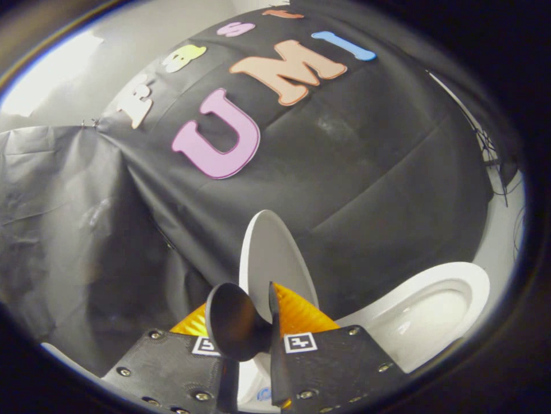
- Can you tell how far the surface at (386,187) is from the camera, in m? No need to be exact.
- 0.54 metres
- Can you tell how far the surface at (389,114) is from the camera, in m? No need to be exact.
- 0.50 metres
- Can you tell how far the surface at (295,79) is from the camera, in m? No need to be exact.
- 0.52 metres
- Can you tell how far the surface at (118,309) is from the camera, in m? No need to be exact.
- 0.27 metres
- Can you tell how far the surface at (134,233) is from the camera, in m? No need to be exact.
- 0.48 metres
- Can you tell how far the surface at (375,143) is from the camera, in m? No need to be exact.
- 0.53 metres
